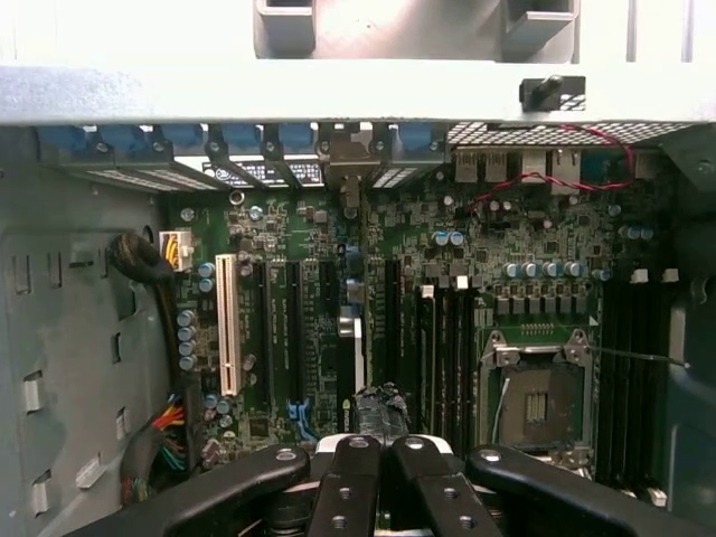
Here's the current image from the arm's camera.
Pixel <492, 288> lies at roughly 0.282 metres from the camera.
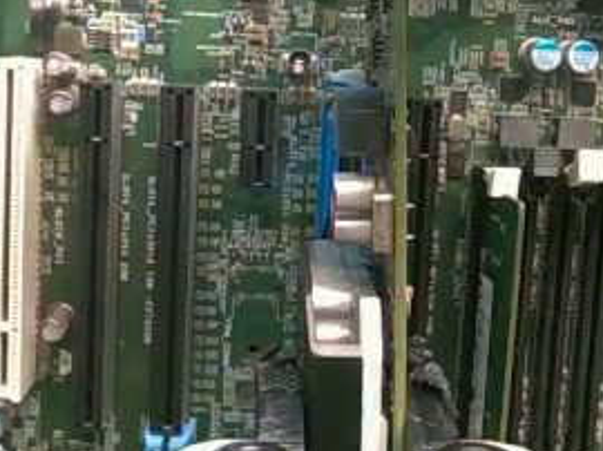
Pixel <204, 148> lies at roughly 0.228 metres from the camera.
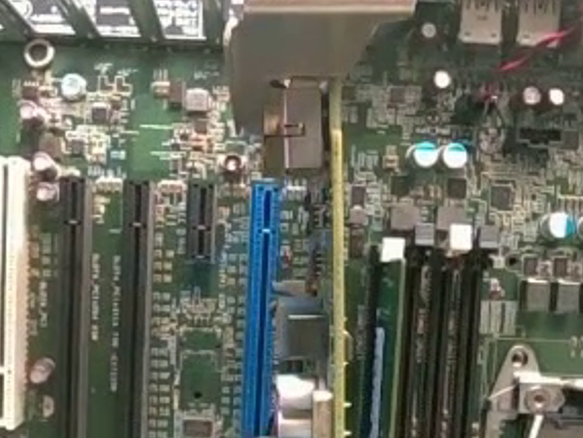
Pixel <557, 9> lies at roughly 0.259 metres from the camera.
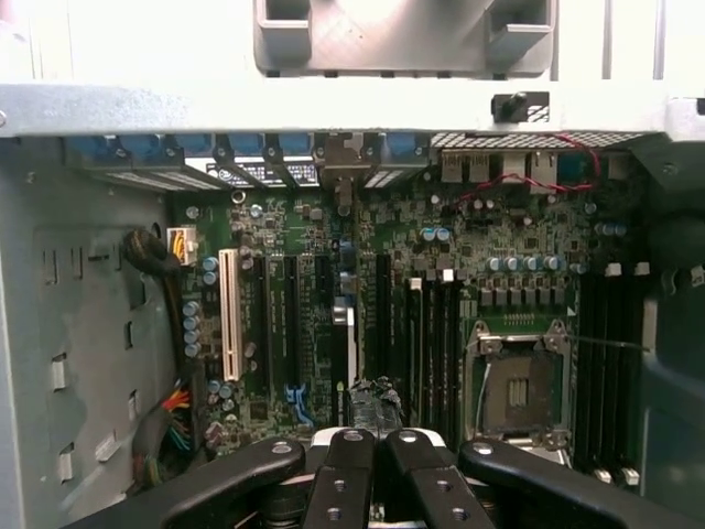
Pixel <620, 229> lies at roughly 0.292 metres from the camera.
